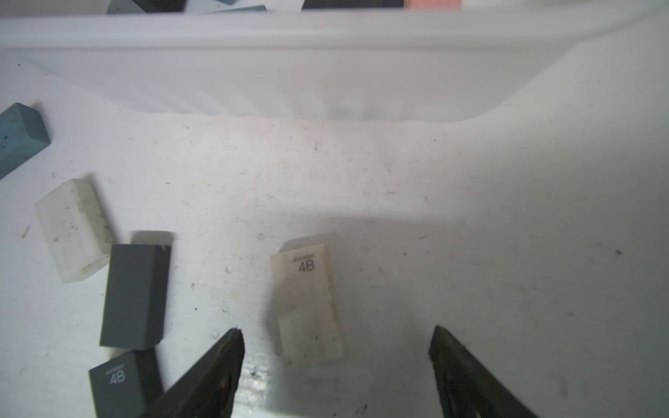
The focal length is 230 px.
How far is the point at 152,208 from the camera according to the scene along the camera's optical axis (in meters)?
0.126

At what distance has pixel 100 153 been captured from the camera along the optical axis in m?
0.134

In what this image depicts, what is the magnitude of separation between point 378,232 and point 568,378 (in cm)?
9.4

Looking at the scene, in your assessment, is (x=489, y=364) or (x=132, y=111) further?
(x=132, y=111)

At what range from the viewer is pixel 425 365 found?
0.102m

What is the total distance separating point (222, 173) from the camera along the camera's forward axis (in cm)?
12.4

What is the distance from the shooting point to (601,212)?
102 millimetres

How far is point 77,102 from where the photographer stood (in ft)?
0.460

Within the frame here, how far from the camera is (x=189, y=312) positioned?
11.7 cm

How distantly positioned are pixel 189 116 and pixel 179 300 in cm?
9.1

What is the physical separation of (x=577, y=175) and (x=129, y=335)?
215 mm

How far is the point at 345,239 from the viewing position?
0.113m

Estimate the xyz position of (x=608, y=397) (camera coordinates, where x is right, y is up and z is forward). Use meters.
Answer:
(0.109, -0.071, 0.093)

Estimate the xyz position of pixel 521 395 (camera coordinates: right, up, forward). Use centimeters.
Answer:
(7.7, -7.3, 9.7)

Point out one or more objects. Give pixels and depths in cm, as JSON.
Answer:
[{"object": "white eraser", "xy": [307, 304], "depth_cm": 10.1}]

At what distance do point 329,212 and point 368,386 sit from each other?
0.075m
